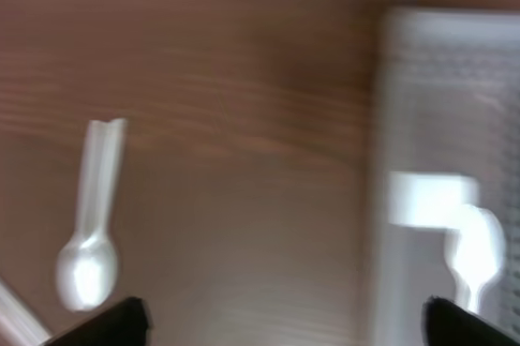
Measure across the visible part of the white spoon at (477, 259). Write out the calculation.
Real span ≈ 4.8 cm
Edges: (446, 256), (503, 262)
Span in pixels = √((503 - 446)² + (262 - 256)²) = 57 px
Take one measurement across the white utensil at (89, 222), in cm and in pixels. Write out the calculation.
Real span ≈ 16.9 cm
Edges: (84, 309), (96, 121)
Span in pixels = √((96 - 84)² + (309 - 121)²) = 188 px
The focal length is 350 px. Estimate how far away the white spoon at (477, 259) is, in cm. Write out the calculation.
Depth = focal length × real span / span in pixels = 350 × 4.8 / 57 = 29.5 cm
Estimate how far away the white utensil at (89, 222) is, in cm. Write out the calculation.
Depth = focal length × real span / span in pixels = 350 × 16.9 / 188 = 31.5 cm
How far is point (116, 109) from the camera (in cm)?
31.4
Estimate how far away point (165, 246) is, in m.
0.307
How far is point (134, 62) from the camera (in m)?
0.316
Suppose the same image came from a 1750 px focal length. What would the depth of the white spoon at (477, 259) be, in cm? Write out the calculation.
Depth = focal length × real span / span in pixels = 1750 × 4.8 / 57 = 147.4 cm
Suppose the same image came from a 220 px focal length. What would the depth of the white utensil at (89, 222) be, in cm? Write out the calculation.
Depth = focal length × real span / span in pixels = 220 × 16.9 / 188 = 19.8 cm
